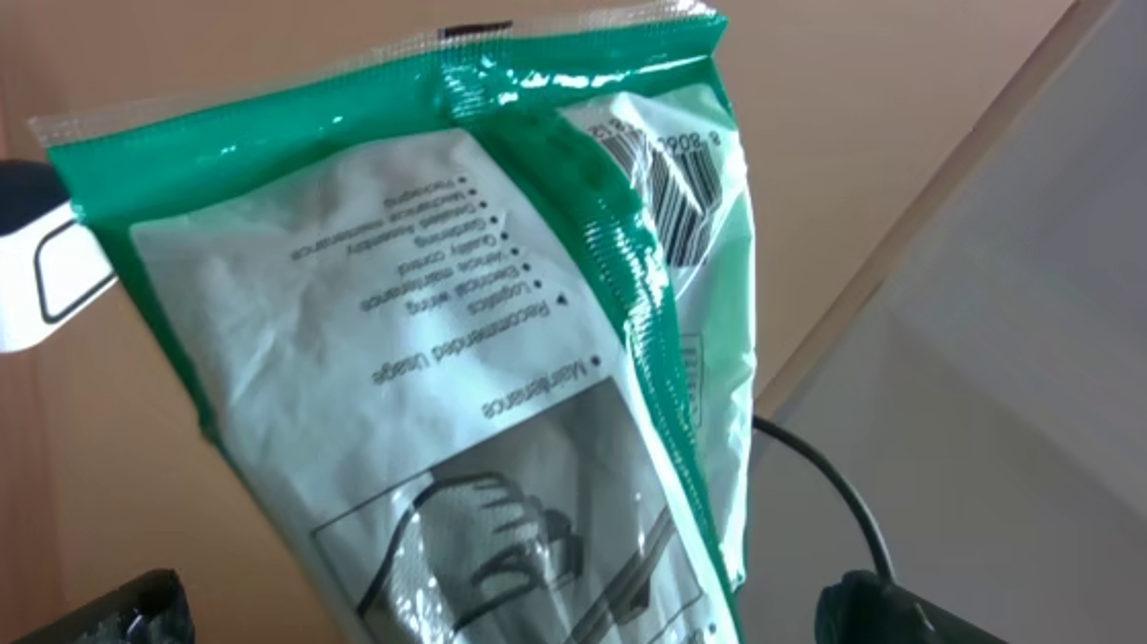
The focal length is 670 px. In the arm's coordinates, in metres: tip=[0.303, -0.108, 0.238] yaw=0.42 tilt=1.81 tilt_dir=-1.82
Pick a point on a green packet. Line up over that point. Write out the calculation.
Green packet: at (427, 238)
Spot straight below the gripper: (499, 605)
Offset right in the picture: about 0.004 m
Offset up in the picture: about -0.055 m (measured parallel to the ground, though from here the point appears above the landing spot)
Picture right, in the arm's axes = (cos(yaw), sin(yaw)) = (cos(0.42), sin(0.42)) = (0.913, 0.408)
Picture up, in the arm's axes = (-sin(yaw), cos(yaw)) = (-0.408, 0.913)
Move = offset right * picture right + offset up * picture up = 0.004 * (0.913, 0.408) + (-0.055) * (-0.408, 0.913) = (0.026, -0.049) m
Target = tip + move = (0.303, -0.108) + (0.026, -0.049) = (0.329, -0.157) m
Distance to move = sqrt(0.026^2 + (-0.049)^2) = 0.055 m
Lined up to begin with (within 0.02 m)? 0.055 >= 0.02, so no
